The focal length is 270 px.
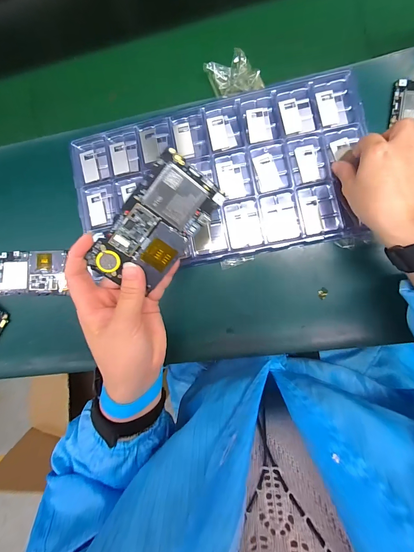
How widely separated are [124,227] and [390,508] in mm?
252

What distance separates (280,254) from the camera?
35.8 cm

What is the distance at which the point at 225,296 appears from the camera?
37.3cm

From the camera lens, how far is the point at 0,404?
1.39m

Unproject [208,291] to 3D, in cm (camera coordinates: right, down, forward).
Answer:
(0.1, 1.4, 37.1)

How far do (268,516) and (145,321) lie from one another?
154 mm

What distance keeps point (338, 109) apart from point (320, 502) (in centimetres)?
38.6

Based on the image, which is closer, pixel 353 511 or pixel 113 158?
pixel 353 511

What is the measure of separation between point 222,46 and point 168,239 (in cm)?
56.0

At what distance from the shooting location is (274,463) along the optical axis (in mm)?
226

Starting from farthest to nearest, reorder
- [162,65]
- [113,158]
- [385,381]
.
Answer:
[162,65] → [385,381] → [113,158]

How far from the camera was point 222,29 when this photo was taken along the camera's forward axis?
51.2cm

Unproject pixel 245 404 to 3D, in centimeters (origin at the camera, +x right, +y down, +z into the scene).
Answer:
(3.3, 10.7, 25.8)

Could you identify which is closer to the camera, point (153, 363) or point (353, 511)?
point (353, 511)

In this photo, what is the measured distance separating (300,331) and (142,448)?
0.22 meters

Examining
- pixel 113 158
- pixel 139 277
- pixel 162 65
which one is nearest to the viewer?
pixel 139 277

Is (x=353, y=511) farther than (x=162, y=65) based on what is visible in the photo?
No

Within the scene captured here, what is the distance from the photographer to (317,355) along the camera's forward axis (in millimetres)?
460

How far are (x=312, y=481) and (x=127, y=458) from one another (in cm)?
16.9

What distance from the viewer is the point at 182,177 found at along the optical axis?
0.22 metres

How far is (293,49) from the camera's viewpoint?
0.52m

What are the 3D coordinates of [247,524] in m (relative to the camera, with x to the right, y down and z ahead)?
(0.026, 0.157, 0.205)

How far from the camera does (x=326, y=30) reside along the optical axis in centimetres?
48.5
